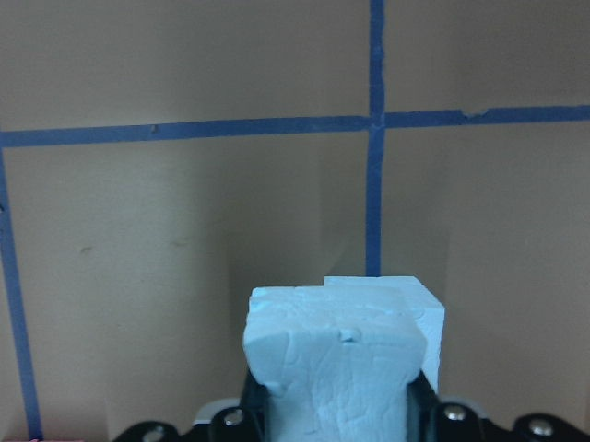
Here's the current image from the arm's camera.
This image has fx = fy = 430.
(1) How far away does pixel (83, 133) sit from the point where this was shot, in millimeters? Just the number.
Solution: 268
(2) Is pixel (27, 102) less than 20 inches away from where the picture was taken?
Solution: yep
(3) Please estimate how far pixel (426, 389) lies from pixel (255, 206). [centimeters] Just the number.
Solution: 17.6
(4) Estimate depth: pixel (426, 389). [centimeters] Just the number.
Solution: 12.7
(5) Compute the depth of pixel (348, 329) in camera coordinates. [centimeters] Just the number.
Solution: 14.2
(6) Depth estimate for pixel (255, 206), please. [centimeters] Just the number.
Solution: 27.8
